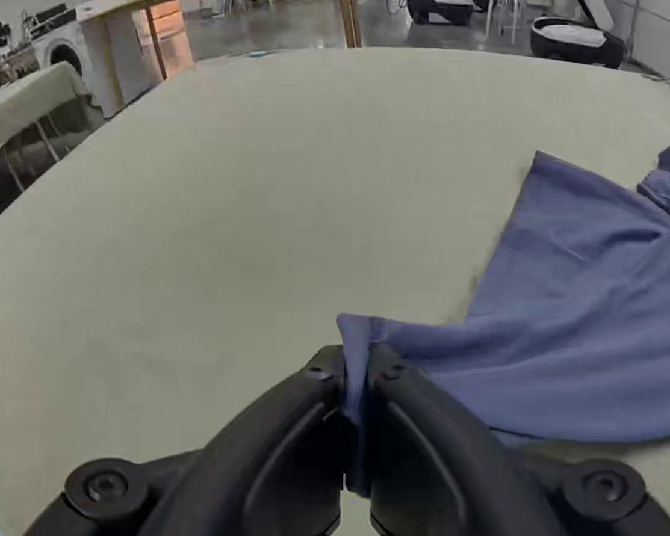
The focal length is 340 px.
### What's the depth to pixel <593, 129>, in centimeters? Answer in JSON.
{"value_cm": 44.3}

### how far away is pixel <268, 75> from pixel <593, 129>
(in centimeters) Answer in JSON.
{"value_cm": 72.1}

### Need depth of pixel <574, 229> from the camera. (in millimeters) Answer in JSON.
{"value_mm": 292}

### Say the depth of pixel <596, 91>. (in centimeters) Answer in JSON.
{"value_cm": 56.1}

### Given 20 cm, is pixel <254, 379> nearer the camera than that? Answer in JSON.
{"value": false}

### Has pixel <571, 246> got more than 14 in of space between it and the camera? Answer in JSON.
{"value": false}

